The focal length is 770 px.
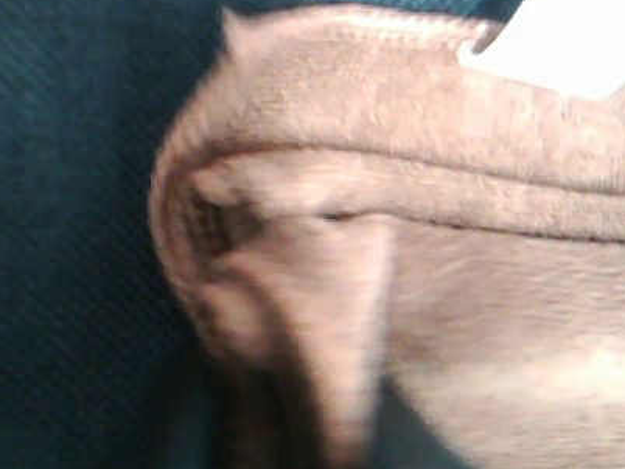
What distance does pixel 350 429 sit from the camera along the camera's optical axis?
0.09 m

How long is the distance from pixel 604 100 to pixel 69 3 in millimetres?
93

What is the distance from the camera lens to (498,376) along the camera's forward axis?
13.6cm

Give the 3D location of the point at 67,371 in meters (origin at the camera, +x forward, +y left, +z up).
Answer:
(0.112, 0.036, -0.020)

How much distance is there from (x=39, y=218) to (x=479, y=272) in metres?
0.07

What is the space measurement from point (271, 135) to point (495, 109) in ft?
0.13

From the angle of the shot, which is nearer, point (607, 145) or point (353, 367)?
point (353, 367)

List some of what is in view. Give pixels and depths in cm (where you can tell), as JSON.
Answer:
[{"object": "tag", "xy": [591, 0], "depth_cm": 13.0}, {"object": "towel", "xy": [289, 443]}]

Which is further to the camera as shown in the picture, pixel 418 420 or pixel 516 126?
pixel 516 126

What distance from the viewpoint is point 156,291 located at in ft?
0.38

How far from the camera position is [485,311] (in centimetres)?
13.5

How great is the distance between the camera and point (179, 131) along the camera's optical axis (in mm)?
113

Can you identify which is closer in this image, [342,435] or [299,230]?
[342,435]

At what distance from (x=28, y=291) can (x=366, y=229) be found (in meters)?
0.05

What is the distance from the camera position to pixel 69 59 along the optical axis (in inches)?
4.18

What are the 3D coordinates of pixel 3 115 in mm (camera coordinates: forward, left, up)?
(104, 43, 16)

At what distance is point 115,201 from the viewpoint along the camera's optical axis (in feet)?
0.36

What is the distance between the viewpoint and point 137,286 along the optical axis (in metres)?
0.11
